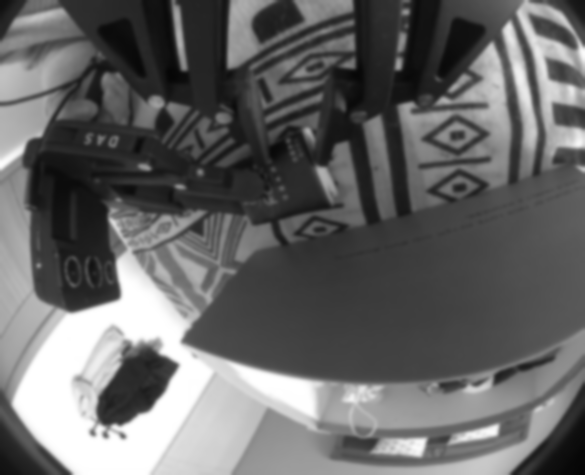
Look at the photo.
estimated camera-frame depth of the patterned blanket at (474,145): 9.2 centimetres
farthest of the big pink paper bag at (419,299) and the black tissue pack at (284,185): The black tissue pack
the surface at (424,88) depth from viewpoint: 5.9 centimetres
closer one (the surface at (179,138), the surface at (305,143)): The surface at (305,143)
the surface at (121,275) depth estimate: 106.9 centimetres
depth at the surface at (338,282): 11.1 centimetres
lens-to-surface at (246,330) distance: 10.9 centimetres
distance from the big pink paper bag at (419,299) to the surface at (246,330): 8.8 centimetres
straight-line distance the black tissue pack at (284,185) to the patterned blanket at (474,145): 11.8 centimetres
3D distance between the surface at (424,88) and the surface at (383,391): 31.7 centimetres
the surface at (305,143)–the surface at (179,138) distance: 11.9 centimetres
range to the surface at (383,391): 20.8 centimetres
